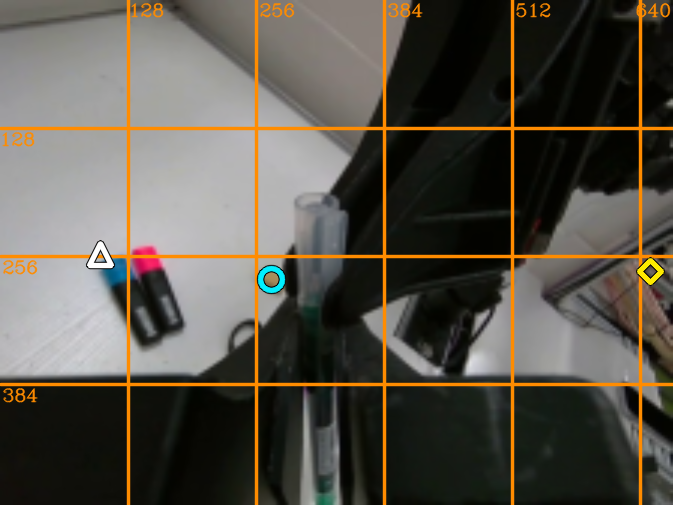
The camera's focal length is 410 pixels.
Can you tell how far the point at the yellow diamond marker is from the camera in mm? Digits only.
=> 1115
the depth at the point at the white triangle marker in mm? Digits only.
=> 455
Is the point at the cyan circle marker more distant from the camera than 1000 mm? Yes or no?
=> No.
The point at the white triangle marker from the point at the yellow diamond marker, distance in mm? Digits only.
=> 1299
